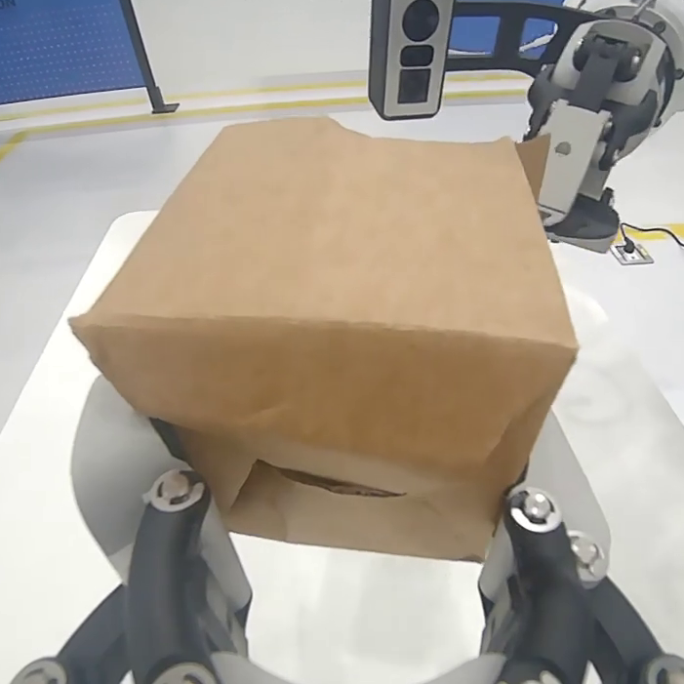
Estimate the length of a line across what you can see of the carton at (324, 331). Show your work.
True span ~ 10.5 cm
Endpoints: (301, 542), (347, 128)
Span in pixels = sqrt((347 - 301)**2 + (542 - 128)**2) = 417 px
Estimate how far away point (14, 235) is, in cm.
186.1
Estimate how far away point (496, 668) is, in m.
0.064
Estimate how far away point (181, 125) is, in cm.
258.8
